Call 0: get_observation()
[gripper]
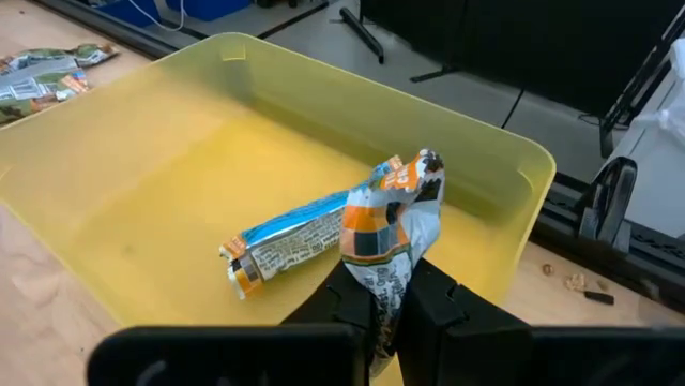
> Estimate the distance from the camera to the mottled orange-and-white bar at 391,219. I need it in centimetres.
8 cm.
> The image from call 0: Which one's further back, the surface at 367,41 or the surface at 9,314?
The surface at 367,41.
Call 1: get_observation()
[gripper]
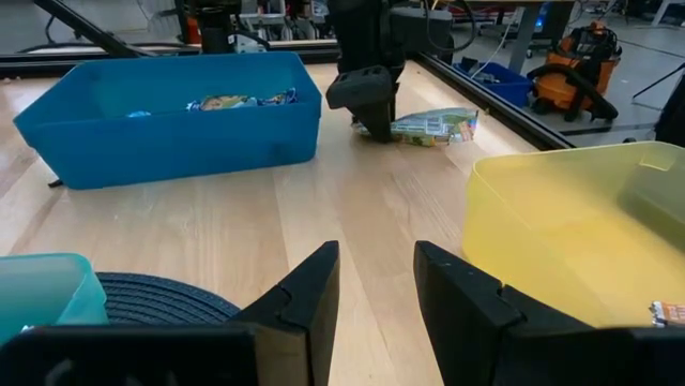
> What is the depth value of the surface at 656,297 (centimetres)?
23 cm.
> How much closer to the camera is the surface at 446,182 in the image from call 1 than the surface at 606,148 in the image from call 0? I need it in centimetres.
124 cm.
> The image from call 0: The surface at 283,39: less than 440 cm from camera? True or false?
True.
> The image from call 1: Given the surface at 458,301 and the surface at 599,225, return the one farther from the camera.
The surface at 599,225.
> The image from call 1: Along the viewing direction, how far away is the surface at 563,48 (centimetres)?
246 cm.
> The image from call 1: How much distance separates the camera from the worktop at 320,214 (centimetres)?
29 cm.
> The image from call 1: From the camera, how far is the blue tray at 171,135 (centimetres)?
30 cm.
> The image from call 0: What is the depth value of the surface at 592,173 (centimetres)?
147 cm.
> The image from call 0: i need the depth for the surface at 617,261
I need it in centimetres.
20 cm.
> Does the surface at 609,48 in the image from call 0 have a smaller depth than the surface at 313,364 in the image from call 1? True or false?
False.
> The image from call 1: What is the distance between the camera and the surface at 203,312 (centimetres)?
21 cm.
